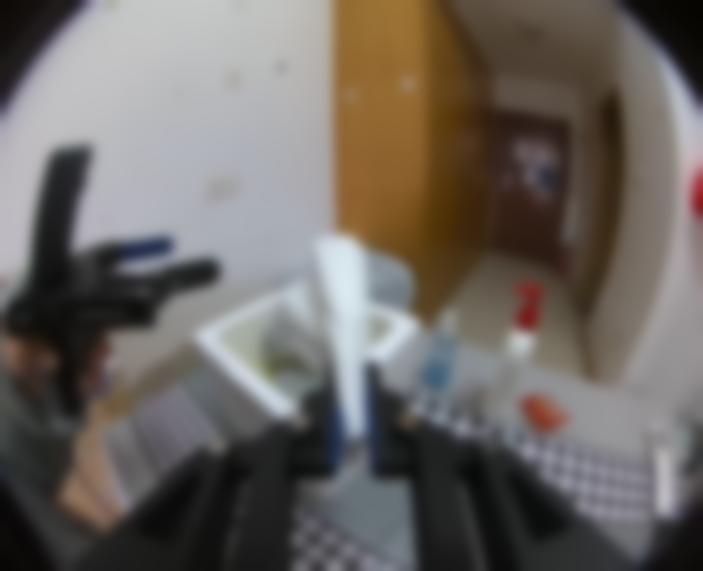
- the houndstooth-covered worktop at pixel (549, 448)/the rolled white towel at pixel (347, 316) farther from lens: houndstooth-covered worktop
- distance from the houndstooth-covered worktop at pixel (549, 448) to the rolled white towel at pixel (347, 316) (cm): 36.9
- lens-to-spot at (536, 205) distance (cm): 275.6
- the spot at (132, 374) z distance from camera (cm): 83.8
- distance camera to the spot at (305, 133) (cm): 124.0
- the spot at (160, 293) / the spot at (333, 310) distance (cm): 9.5
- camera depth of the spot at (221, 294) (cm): 115.2
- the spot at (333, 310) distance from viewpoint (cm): 12.2
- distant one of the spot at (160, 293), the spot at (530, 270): spot at (530, 270)
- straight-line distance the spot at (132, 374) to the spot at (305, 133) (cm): 145.7
